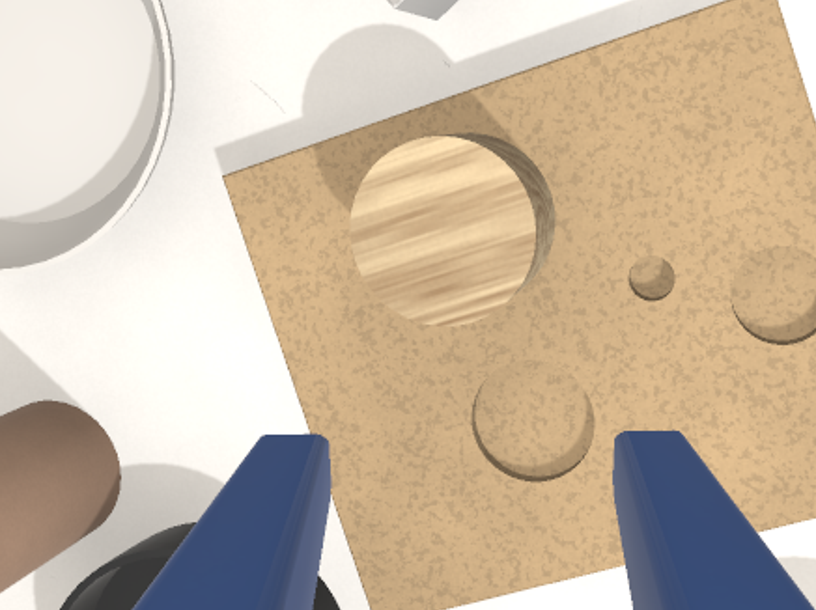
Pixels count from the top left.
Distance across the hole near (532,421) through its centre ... 24 millimeters
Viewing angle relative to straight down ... 19°
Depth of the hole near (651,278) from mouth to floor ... 4 millimeters
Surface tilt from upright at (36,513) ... 0°
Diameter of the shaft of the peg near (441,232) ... 34 millimeters
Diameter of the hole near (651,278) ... 9 millimeters
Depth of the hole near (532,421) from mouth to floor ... 3 millimeters
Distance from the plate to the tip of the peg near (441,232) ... 22 millimeters
